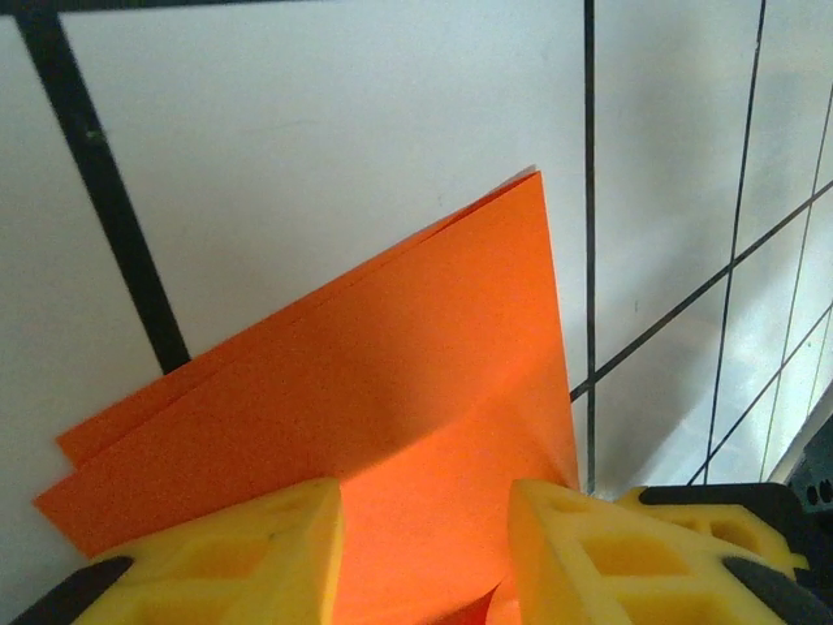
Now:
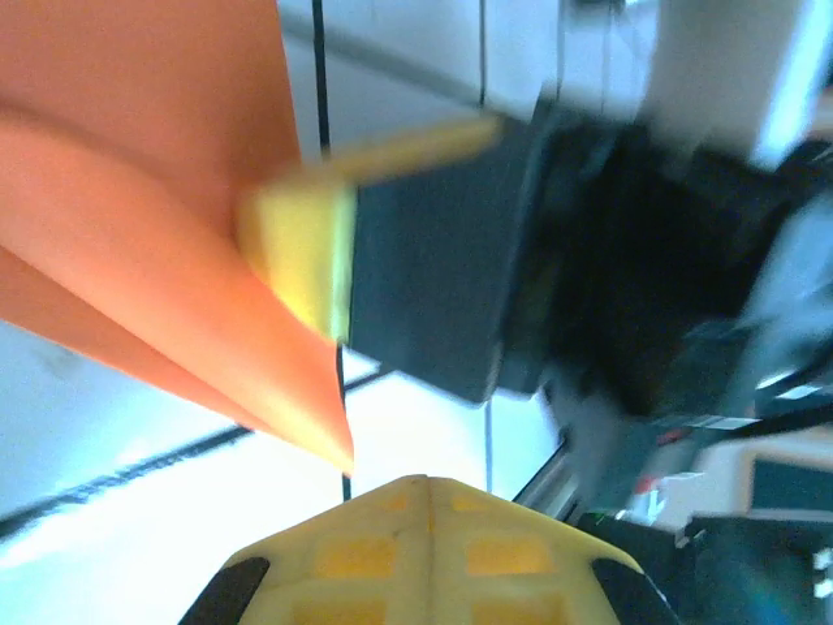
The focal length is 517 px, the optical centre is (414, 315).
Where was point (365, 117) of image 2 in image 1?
[623, 401]
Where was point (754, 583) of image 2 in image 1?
out of view
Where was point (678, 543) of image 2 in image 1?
out of view
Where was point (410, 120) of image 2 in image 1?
[661, 360]
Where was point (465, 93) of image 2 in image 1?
[714, 275]
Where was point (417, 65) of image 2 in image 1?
[672, 305]
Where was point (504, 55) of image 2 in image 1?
[761, 187]
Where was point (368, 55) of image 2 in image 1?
[631, 345]
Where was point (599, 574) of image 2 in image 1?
on the gripper
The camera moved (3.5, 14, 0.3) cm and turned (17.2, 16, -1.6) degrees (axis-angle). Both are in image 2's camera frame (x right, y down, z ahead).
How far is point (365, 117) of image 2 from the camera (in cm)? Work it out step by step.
Match in image 1: (623, 401)
Lens distortion: small
Corrected for the turn = (623, 401) rotated by (-17.2, -16, 1.6) degrees = (475, 566)
Disparity in y = 566 - 117 = 449 px
Pixels from centre = 566 - 315 = 251 px
Depth = (focal length * move down - pixels from centre * move ahead) / disparity = (517 * 14 - 251 * 0.3) / 449 = (7238 - 75.3) / 449 = 7162.7 / 449 = 16.0 cm
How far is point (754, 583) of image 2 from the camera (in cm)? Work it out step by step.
Match in image 1: out of view, so can't triangulate
Depth by eye: about 28.7 cm
